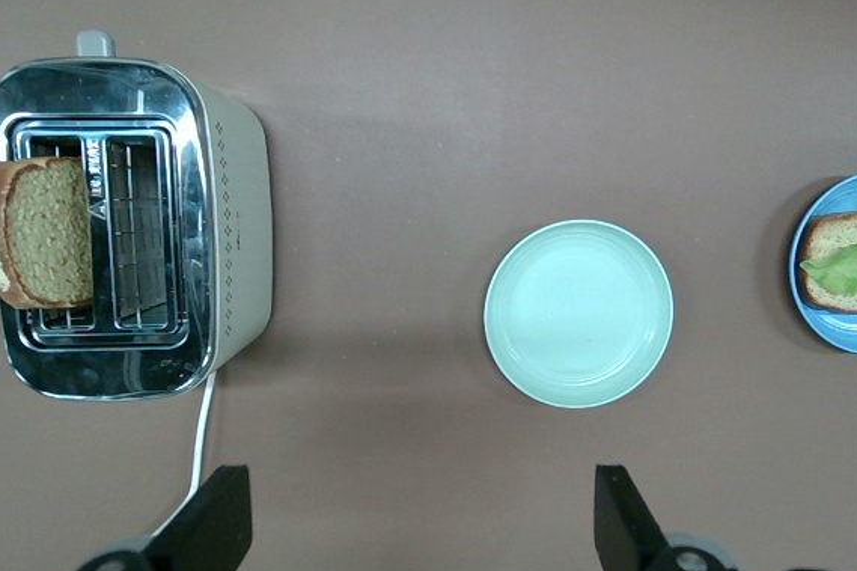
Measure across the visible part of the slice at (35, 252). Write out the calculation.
Physical span ≈ 10.1 cm
Endpoints: (31, 159), (39, 308)
Span in the image = √((39 - 31)² + (308 - 159)²) = 149 px
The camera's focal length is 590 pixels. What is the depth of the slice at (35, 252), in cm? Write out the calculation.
Depth = focal length × physical span / span in the image = 590 × 10.1 / 149 = 40.0 cm
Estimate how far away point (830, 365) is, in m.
0.650
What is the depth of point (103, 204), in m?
0.414
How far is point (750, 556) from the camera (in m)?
0.665
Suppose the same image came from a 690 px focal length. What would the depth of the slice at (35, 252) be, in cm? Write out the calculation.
Depth = focal length × physical span / span in the image = 690 × 10.1 / 149 = 46.8 cm
